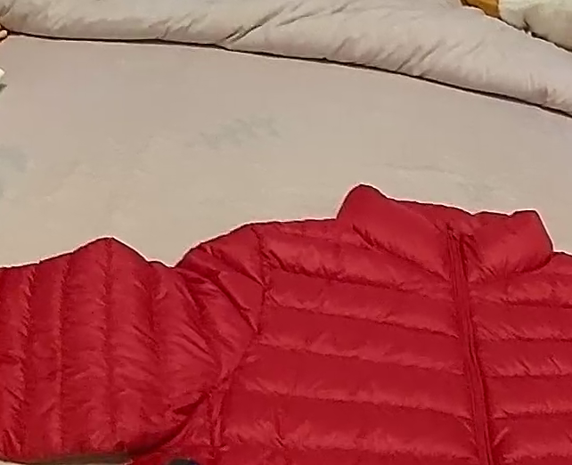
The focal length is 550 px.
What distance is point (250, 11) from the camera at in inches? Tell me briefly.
29.6 in from the camera.
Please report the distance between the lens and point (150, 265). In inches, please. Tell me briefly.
Roughly 15.4 in from the viewpoint.
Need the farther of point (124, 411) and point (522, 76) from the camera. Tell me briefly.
Point (522, 76) is deeper.
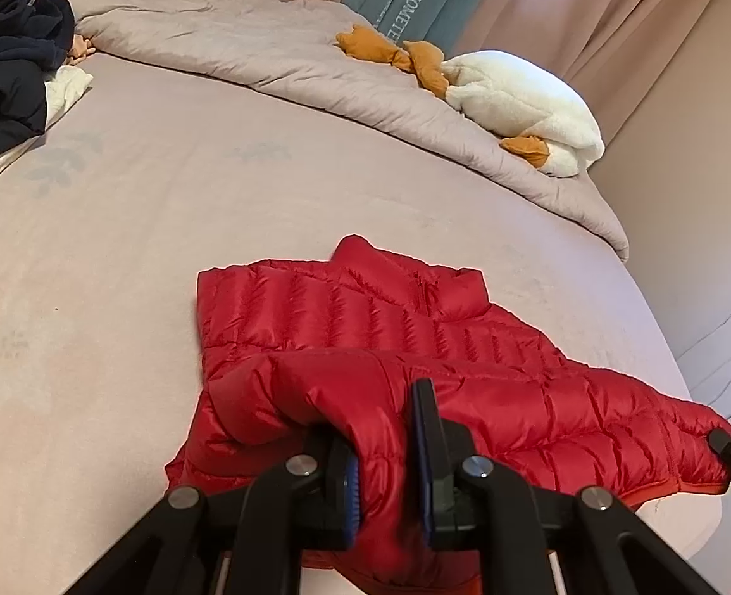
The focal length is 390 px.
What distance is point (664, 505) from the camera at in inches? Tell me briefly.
15.8 in from the camera.
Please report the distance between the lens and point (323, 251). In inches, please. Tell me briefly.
Roughly 17.7 in from the viewpoint.
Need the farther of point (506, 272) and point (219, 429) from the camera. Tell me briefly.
Point (506, 272) is deeper.
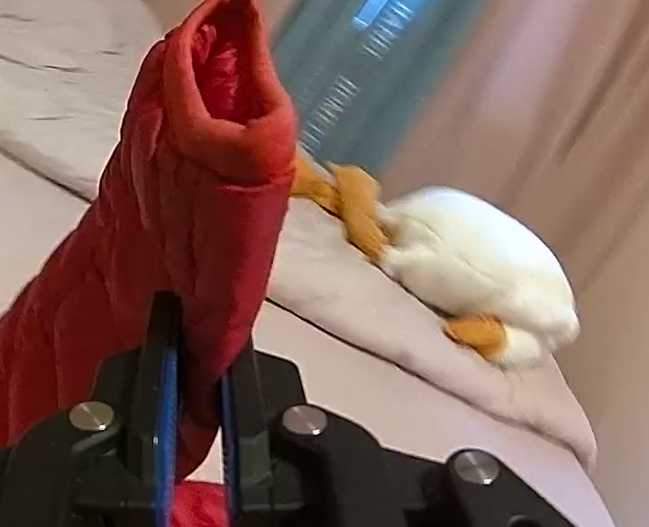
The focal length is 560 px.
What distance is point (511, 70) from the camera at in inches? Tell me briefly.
56.4 in from the camera.
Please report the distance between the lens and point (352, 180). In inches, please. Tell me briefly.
Roughly 45.6 in from the viewpoint.
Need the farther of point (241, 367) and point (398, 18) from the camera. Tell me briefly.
Point (398, 18) is deeper.
